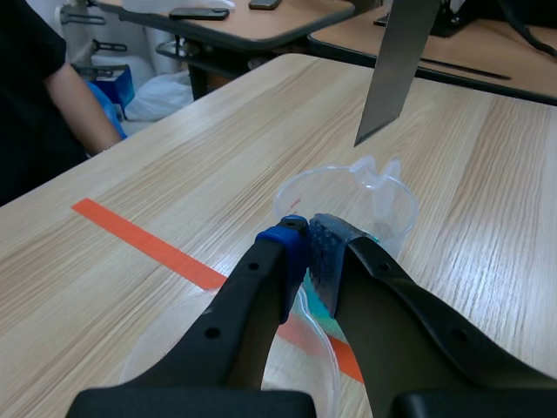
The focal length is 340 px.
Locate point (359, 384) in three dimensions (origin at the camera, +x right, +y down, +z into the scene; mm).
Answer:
(51, 112, 226)

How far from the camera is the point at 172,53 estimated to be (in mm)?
1186

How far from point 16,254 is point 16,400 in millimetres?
143

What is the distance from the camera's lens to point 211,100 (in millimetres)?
543

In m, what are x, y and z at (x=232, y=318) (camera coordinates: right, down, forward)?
(-0.009, 0.019, 0.062)

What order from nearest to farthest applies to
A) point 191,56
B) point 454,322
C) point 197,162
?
1. point 454,322
2. point 197,162
3. point 191,56

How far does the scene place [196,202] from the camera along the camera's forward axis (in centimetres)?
36.3

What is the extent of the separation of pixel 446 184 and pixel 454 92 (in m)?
0.265

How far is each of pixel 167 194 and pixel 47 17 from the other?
1936 millimetres

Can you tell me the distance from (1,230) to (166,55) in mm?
1058

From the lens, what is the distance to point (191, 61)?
1143 mm

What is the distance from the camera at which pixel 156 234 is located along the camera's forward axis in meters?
0.329

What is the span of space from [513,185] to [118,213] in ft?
1.418

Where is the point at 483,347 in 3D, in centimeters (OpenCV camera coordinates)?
(3.3, 2.1, 5.5)

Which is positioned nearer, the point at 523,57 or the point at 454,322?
the point at 454,322

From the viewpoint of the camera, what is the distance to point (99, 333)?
25.5 centimetres

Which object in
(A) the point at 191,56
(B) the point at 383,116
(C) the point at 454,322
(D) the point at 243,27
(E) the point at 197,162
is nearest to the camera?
(C) the point at 454,322

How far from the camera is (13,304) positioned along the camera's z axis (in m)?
0.273

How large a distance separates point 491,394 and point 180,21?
106.9 centimetres

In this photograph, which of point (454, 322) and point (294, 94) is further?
point (294, 94)

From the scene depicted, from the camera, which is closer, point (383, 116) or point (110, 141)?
point (383, 116)

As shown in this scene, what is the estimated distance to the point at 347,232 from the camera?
0.087m

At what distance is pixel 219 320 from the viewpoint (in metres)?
0.062
